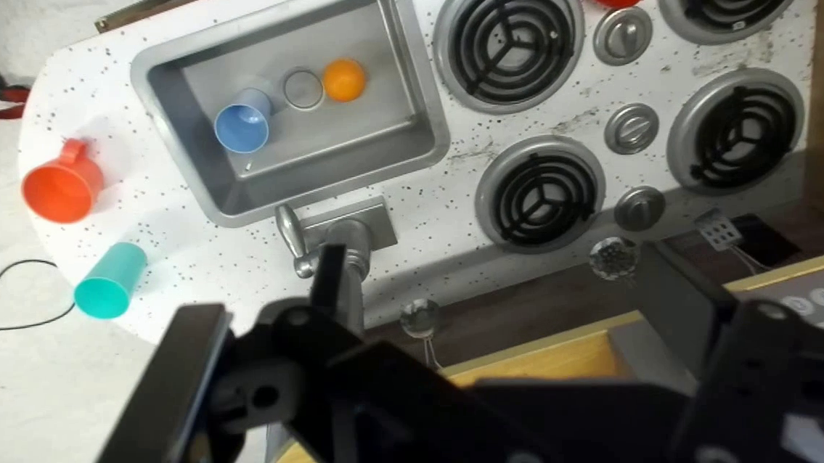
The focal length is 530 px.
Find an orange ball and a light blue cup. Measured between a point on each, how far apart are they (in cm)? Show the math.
Orange ball: at (345, 77), depth: about 50.1 cm
Light blue cup: at (103, 291), depth: about 47.7 cm
Gap across the image: about 29.1 cm
Depth gap = 50.1 - 47.7 = 2.4 cm
Total distance = sqrt(gap across the image^2 + depth gap^2) = sqrt(29.1^2 + 2.4^2) = 29.2 cm
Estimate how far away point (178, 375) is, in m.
0.094
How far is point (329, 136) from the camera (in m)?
0.565
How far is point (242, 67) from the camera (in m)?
0.526
